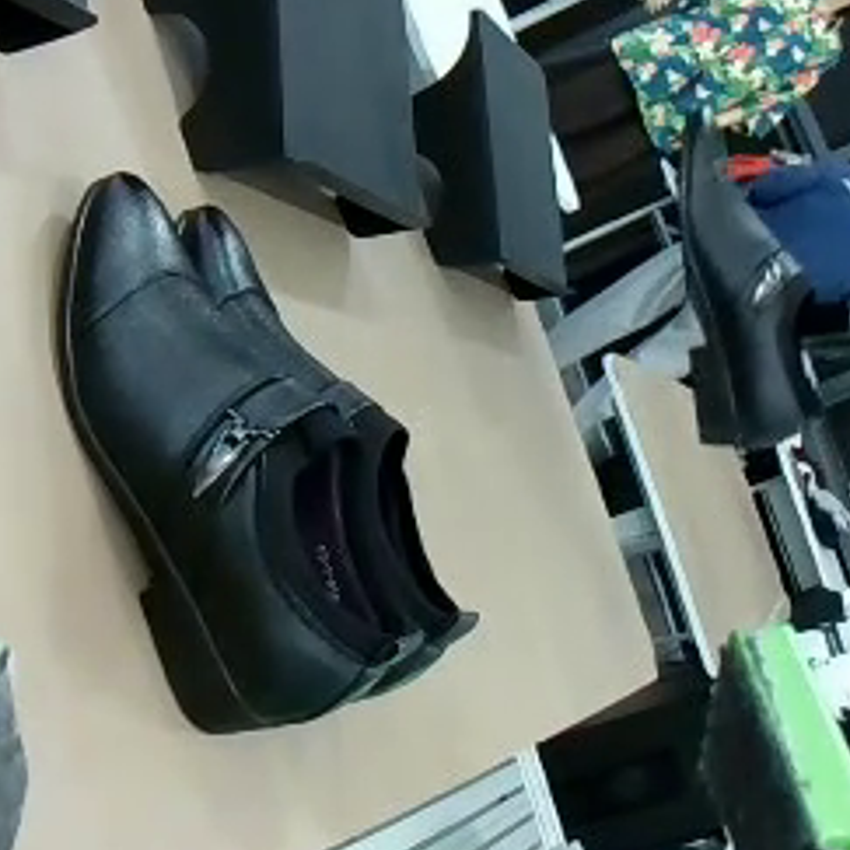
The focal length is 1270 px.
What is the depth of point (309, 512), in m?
0.540
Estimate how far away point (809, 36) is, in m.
3.213
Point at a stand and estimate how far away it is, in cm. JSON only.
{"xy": [491, 148], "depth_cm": 114.0}
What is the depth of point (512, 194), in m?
1.173
